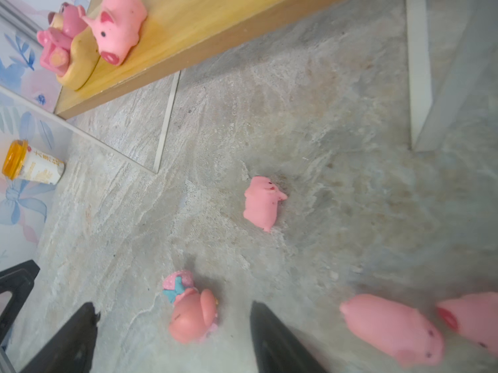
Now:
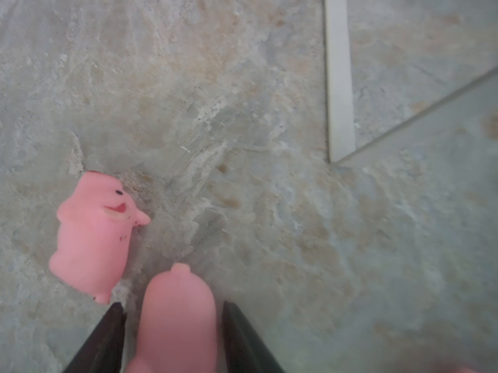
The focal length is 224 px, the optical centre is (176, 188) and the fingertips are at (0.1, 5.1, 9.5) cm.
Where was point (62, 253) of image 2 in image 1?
[248, 209]
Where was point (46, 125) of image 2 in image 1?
[228, 159]
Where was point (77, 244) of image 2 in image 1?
[254, 204]
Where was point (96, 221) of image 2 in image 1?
[261, 194]
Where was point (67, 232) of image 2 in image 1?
[249, 200]
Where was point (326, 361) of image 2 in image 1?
[410, 267]
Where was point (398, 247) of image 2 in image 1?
[477, 198]
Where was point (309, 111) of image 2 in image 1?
[395, 120]
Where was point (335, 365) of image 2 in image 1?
[417, 269]
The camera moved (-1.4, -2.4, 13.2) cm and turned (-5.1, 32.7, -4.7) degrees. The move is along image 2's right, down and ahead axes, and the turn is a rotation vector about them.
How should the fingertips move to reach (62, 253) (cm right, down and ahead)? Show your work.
Match in image 1: (248, 209)
Lens distortion: small
Corrected for the turn = (248, 209) rotated by (5.1, -32.7, 4.7) degrees = (115, 189)
Shift in y = 189 - 253 = -64 px
Pixels from centre = 189 - 188 = 1 px
Depth = (focal length · move down - pixels from centre · move ahead) / shift = (224 · (-2.4) - 1 · 13.2) / (-64) = (-537.6 - 13.2) / (-64) = -550.8 / (-64) = 8.6 cm
Right of the camera ≈ -4.4 cm
Down from the camera ≈ 2.3 cm
Offset = (right, down, depth) - fingertips = (-4.4, 2.3, 8.6) - (0.1, 5.1, 9.5) = (-4.5, -2.8, -0.9) cm
If I closed now, would that point be between the fingertips? no
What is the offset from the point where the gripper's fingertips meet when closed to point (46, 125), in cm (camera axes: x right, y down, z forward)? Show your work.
Match in image 1: (228, 159)
Lens distortion: small
Corrected for the turn = (228, 159) rotated by (5.1, -32.7, 4.7) degrees = (99, 136)
Shift in x = 99 - 46 = 53 px
Pixels from centre = 99 - 176 = -77 px
Depth = (focal length · move right - pixels from centre · move ahead) / shift = (224 · (-1.4) - (-77) · 13.2) / 53 = (-313.6 - (-1016.4)) / 53 = 702.8 / 53 = 13.3 cm
Right of the camera ≈ -7.7 cm
Down from the camera ≈ -3.5 cm
Offset = (right, down, depth) - fingertips = (-7.7, -3.5, 13.3) - (0.1, 5.1, 9.5) = (-7.8, -8.6, 3.8) cm
If I closed now, would that point be between the fingertips? no
